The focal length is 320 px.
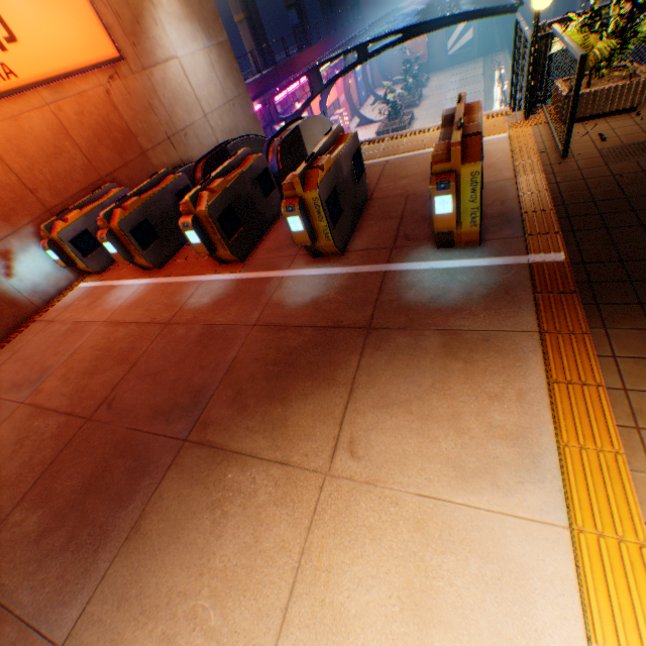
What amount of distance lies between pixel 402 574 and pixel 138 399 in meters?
3.22

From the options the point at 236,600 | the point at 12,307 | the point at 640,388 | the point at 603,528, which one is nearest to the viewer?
the point at 603,528

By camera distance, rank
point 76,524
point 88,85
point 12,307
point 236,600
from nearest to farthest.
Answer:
1. point 236,600
2. point 76,524
3. point 12,307
4. point 88,85

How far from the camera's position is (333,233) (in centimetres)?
425

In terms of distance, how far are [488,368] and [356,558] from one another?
68.2 inches

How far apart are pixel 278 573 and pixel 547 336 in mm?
2731

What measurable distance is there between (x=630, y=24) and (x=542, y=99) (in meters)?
1.40

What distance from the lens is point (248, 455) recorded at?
9.13 feet

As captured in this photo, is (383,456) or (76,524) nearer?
(383,456)

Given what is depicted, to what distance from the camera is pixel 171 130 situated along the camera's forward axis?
9102 mm

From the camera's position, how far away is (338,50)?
820 inches

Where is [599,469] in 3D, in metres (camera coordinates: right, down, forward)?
(1.70, 0.90, 1.99)

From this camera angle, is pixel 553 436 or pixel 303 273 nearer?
pixel 553 436

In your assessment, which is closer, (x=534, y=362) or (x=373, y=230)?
(x=534, y=362)

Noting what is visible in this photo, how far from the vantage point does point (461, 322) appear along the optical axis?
3.12 metres

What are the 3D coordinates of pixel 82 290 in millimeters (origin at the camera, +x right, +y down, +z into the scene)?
(-4900, -668, 6574)

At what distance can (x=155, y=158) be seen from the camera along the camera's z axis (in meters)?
8.68

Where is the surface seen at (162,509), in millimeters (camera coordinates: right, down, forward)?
(-1332, 1541, 2672)

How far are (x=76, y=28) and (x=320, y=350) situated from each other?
886 cm

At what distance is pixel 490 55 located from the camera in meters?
36.9

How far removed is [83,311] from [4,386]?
160 cm

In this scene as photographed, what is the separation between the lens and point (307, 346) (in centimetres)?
351

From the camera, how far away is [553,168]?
180 inches
